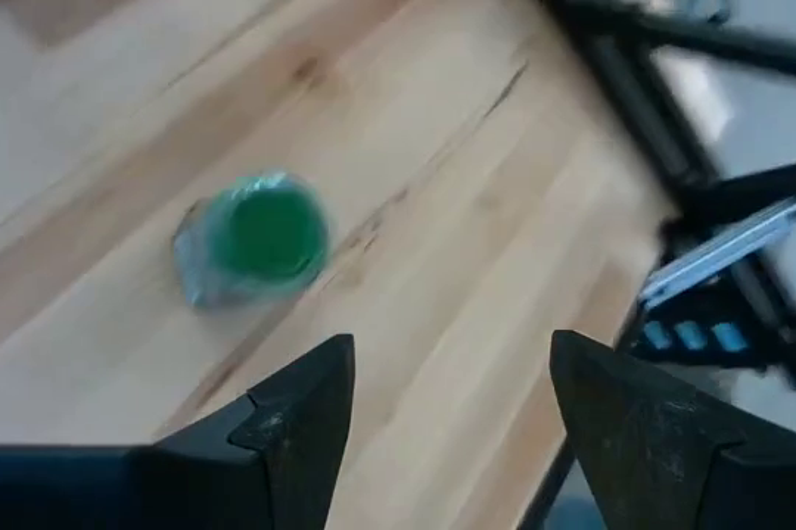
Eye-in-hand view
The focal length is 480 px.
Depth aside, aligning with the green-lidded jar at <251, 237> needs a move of 2.5 in to the left and 0.4 in up.
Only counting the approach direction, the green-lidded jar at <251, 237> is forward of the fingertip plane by 2.4 in.
